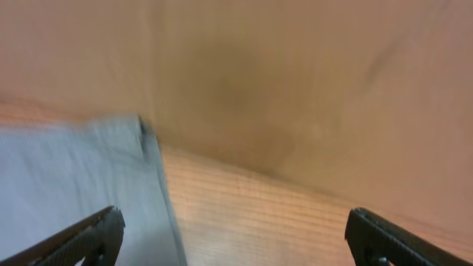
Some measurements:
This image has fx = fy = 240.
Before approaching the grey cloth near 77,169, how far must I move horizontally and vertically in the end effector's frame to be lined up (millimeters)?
161 millimeters to the left; 65 millimeters down

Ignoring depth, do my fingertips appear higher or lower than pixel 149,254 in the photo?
higher

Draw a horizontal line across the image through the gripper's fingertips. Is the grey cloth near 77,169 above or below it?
above

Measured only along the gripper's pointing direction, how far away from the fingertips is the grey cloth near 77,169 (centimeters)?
13.3 centimeters

